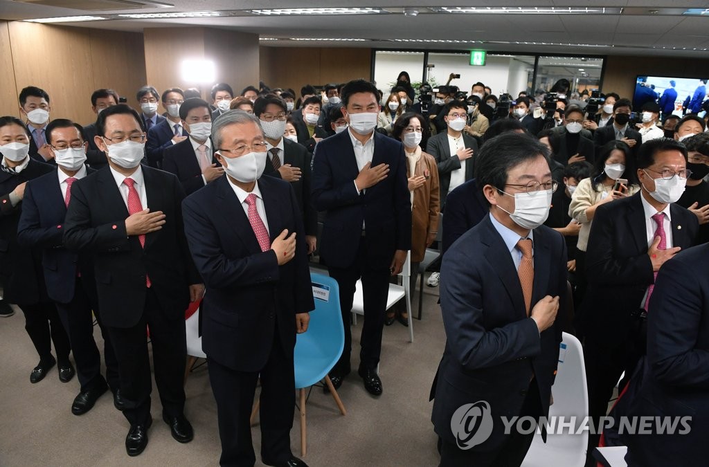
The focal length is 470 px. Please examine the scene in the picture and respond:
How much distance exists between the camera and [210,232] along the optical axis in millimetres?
1915

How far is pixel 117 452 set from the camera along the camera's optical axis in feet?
8.38

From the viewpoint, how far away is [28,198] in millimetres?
2590

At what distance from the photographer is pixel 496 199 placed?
1.62 m

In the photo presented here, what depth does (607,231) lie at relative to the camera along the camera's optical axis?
226 centimetres

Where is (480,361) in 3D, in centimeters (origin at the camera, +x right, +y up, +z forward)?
(39, -40, 148)

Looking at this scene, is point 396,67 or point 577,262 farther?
point 396,67

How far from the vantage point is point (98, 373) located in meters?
2.97

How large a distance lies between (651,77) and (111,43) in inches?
540

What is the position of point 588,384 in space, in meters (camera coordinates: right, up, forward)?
(1.26, -0.81, 2.55)

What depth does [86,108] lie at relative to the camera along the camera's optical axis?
10.5 m

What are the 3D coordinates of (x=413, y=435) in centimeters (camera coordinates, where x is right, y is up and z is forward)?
(34, -117, 274)

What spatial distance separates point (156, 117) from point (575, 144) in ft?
16.1

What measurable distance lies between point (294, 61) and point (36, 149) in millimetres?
13086

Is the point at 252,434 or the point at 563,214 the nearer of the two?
the point at 252,434

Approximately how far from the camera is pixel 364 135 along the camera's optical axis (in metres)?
2.83

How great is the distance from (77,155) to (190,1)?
399cm

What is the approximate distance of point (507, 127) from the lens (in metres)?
3.09

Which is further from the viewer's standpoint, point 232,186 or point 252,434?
point 252,434

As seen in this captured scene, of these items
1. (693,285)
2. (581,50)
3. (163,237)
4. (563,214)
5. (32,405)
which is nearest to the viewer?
(693,285)

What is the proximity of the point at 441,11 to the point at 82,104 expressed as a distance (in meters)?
8.21

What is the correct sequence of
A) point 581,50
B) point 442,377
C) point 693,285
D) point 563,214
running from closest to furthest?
point 693,285
point 442,377
point 563,214
point 581,50

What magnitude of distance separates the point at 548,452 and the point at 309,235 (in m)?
1.99
